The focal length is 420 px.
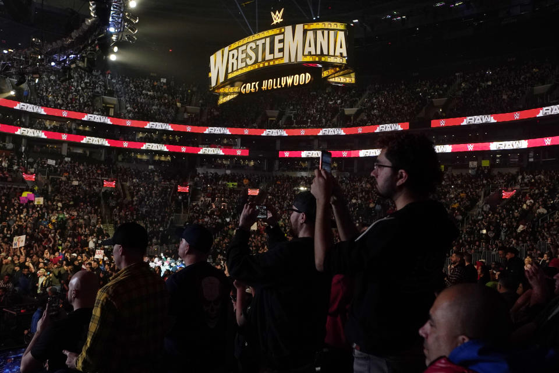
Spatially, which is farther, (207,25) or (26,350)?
(207,25)

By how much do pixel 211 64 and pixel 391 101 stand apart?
1903 cm

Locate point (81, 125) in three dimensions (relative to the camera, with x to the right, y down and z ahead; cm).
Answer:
(-2047, -636, 4366)

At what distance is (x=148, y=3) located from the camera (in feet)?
117

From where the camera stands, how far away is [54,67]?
2181 cm

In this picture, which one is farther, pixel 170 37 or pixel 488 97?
pixel 170 37

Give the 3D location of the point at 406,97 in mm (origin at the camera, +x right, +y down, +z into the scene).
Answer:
(11574, -8168, 38531)

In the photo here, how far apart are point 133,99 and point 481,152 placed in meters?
34.4

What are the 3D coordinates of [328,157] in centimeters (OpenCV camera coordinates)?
(34, -20, 291)

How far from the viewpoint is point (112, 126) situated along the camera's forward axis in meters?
44.0

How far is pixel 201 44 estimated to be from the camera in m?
45.6

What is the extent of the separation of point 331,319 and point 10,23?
48056 mm

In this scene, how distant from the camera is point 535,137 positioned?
31062 mm

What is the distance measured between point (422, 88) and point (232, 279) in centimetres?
3771

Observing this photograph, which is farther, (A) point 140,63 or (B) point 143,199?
(A) point 140,63

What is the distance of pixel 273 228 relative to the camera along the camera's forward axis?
11.8 ft

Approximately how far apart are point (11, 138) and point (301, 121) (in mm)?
27018

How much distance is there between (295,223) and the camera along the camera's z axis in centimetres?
299

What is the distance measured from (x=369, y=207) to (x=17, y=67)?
21720 millimetres

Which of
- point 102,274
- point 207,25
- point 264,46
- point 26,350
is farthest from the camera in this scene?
point 207,25

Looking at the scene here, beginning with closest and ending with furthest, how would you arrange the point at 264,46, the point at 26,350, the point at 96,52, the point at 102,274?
the point at 26,350, the point at 102,274, the point at 96,52, the point at 264,46

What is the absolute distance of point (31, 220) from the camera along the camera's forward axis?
70.4ft

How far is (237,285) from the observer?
3479 millimetres
